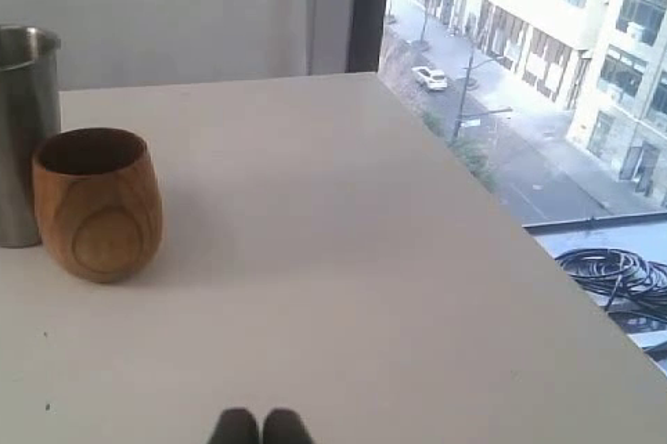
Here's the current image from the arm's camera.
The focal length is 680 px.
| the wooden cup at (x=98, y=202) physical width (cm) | 7.3 |
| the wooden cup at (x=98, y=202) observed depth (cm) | 38.2 |
